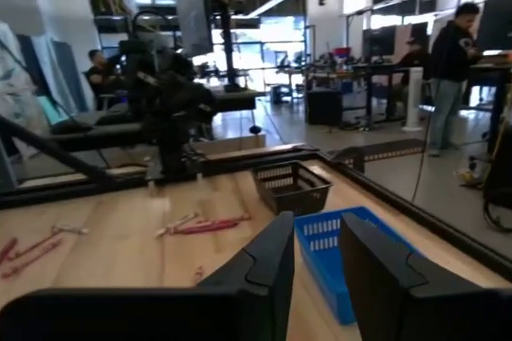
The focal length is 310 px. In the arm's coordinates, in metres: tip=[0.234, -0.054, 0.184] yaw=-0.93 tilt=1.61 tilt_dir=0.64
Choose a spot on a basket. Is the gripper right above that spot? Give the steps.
Basket: at (318, 226)
Where the gripper would land: below the image
Gap right in the image ~ 0.023 m
Gap up in the image ~ 0.285 m
Image right, in the arm's axes = (cos(yaw), sin(yaw)) = (cos(-0.93), sin(-0.93)) = (0.598, -0.802)
Image up, in the arm's axes = (-sin(yaw), cos(yaw)) = (0.802, 0.598)
Move = gap right * image right + gap up * image up = 0.023 * (0.598, -0.802) + 0.285 * (0.802, 0.598) = (0.242, 0.152) m
Goal = tip + move = (0.234, -0.054) + (0.242, 0.152) = (0.476, 0.098) m
Length of the move = sqrt(0.242**2 + 0.152**2) = 0.286 m
Lined up (within 0.02 m)? 0.286 >= 0.02, so no
